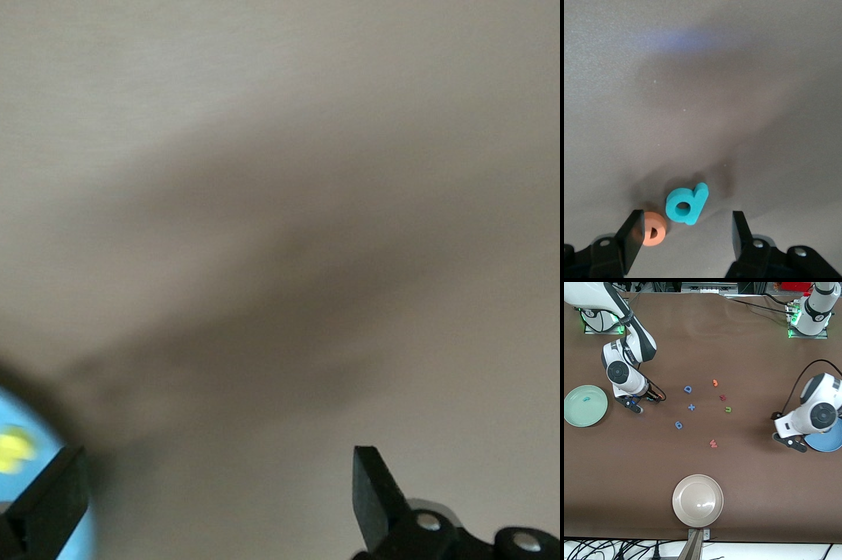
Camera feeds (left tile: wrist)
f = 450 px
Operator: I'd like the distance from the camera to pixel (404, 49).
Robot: 19.7 centimetres
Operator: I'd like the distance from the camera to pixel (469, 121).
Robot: 21.1 centimetres
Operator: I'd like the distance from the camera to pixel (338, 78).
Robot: 19.7 centimetres
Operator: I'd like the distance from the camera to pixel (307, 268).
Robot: 22.1 centimetres
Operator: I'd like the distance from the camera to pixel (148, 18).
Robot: 17.9 centimetres
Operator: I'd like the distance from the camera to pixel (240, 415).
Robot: 24.1 centimetres
